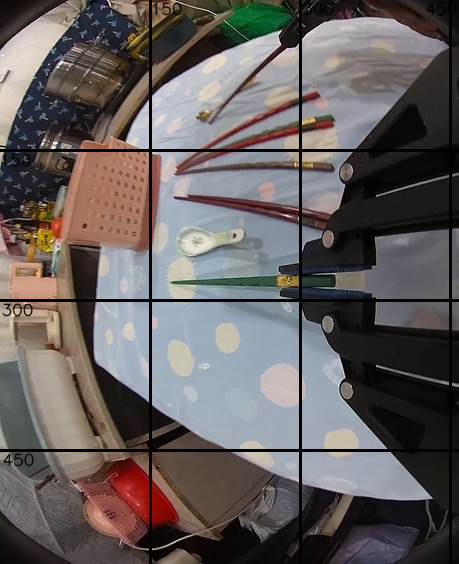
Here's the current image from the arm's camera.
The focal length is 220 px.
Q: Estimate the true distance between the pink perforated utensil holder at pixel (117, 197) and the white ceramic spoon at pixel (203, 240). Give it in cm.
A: Roughly 16.0cm
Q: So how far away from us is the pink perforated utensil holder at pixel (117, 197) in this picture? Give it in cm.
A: Roughly 28.0cm
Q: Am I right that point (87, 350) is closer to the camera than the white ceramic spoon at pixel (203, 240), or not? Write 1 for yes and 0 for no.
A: 0
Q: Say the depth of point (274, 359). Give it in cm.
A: Roughly 19.8cm
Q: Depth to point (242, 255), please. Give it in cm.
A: Roughly 23.1cm
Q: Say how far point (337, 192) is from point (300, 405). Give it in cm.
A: Roughly 20.1cm
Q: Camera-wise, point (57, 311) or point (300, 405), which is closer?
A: Point (300, 405)
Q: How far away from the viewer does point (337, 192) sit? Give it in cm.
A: Roughly 16.9cm
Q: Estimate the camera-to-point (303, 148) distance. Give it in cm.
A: Roughly 18.8cm
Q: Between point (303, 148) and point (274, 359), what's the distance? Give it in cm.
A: Roughly 21.8cm
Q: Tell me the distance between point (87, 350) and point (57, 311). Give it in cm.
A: Roughly 35.0cm
